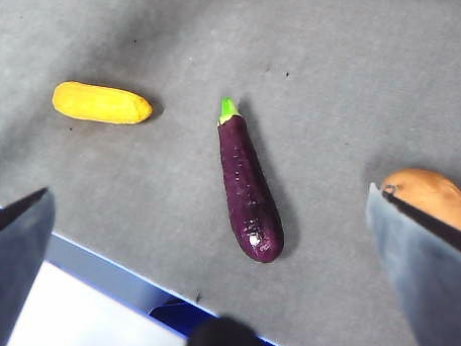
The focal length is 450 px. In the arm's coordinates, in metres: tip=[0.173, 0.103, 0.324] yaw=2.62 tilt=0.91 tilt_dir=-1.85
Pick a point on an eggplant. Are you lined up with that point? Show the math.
Eggplant: at (255, 219)
Going straight down, the gripper lands at: (318, 308)
Error right in the picture: about -0.045 m
Error up in the picture: about 0.070 m
Picture right, in the arm's axes = (cos(yaw), sin(yaw)) = (cos(2.62), sin(2.62)) = (-0.867, 0.498)
Picture up, in the arm's axes = (-sin(yaw), cos(yaw)) = (-0.498, -0.867)
Move = error right * picture right + error up * picture up = -0.045 * (-0.867, 0.498) + 0.070 * (-0.498, -0.867) = (0.004, -0.083) m
Goal = tip + move = (0.173, 0.103) + (0.004, -0.083) = (0.177, 0.020) m
Length of the move = sqrt(0.004^2 + (-0.083)^2) = 0.083 m
Lined up (within 0.02 m)? 0.083 >= 0.02, so no
